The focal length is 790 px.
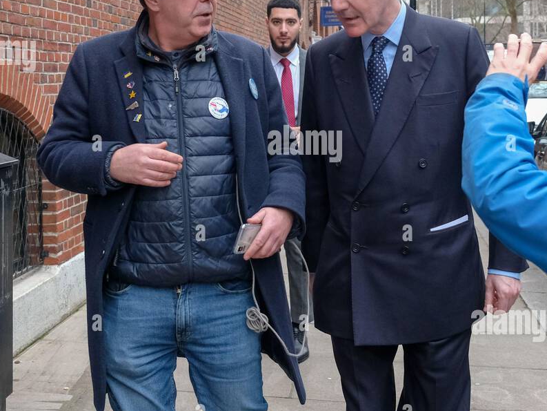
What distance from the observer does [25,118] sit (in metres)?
5.80

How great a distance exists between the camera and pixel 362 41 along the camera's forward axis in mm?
2935

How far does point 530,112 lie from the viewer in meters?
15.9

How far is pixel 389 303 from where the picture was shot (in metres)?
2.78

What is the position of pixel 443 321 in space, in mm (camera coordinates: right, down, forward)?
(604, 412, 2788)

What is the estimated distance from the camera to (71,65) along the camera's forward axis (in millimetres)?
2692

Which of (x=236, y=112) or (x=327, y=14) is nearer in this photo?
(x=236, y=112)

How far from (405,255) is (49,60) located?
413cm

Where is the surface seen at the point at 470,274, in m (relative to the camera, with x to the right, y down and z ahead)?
(0.72, 0.25, 2.86)

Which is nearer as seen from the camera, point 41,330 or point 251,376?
point 251,376

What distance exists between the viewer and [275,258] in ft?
9.09

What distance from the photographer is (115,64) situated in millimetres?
2678

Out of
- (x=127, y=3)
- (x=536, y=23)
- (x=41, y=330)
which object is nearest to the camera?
(x=41, y=330)

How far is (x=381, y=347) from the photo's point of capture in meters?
2.87

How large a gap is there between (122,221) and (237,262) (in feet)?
1.33

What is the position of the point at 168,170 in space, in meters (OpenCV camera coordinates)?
(-0.32, -0.11, 2.44)

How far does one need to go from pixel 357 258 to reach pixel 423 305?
0.94 feet

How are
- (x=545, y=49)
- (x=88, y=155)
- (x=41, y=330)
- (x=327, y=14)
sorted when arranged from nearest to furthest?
1. (x=545, y=49)
2. (x=88, y=155)
3. (x=41, y=330)
4. (x=327, y=14)

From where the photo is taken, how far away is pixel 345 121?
9.47 feet

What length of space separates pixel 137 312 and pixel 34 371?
8.94ft

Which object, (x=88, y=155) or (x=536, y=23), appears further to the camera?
(x=536, y=23)

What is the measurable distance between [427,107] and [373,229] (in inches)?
18.8

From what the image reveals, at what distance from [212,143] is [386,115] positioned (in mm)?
629
